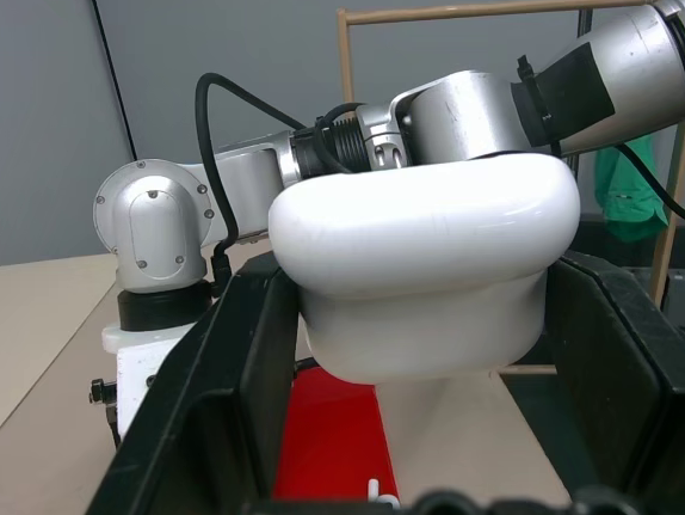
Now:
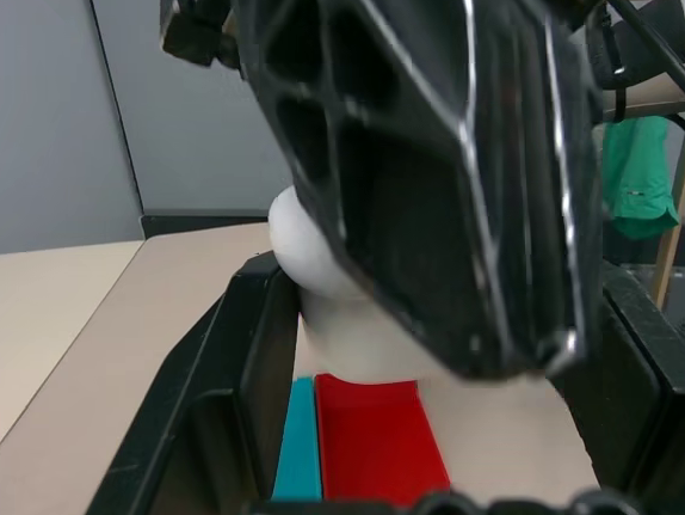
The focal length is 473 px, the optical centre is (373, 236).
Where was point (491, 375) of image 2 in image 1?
moved
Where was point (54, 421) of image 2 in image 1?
[53, 407]
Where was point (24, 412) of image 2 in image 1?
[24, 398]
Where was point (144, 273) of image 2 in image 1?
hidden
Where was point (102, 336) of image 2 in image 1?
[103, 325]
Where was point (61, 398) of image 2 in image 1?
[61, 385]
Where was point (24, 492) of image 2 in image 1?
[21, 476]
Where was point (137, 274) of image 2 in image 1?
hidden
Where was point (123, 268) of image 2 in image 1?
hidden
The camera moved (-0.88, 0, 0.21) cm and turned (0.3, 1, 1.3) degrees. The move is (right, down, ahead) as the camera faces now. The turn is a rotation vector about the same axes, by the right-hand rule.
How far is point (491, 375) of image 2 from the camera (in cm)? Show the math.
In image 1: it moved, so can't triangulate
Estimated depth ~ 5.6 cm
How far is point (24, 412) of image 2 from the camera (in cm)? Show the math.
In image 1: (24, 398)
Lens distortion: too large to triangulate
Estimated depth ~ 37.4 cm
